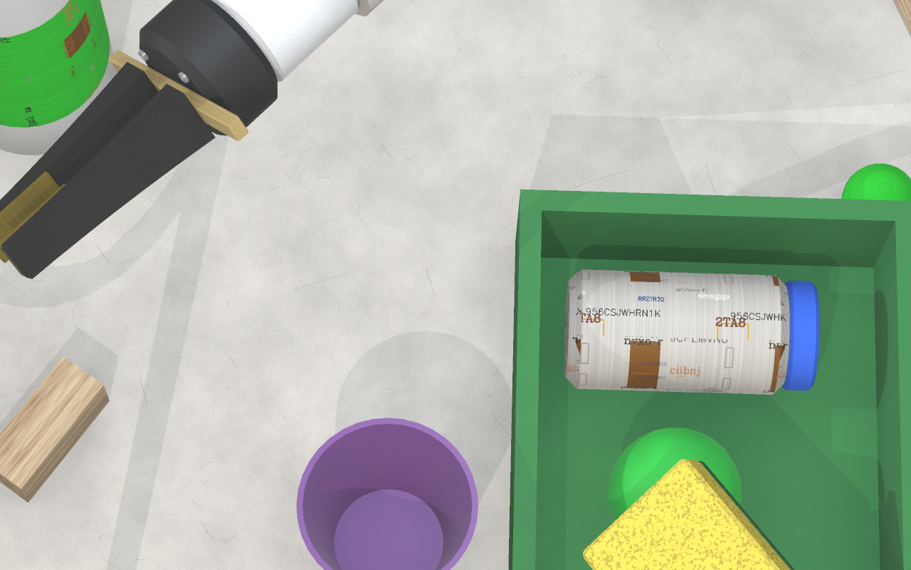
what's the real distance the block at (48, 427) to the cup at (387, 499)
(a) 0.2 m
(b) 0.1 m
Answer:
a
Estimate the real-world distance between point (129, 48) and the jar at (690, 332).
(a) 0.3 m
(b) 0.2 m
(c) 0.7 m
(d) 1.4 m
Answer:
a
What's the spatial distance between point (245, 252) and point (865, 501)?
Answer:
0.3 m
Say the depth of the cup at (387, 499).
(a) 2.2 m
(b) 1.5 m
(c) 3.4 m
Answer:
b
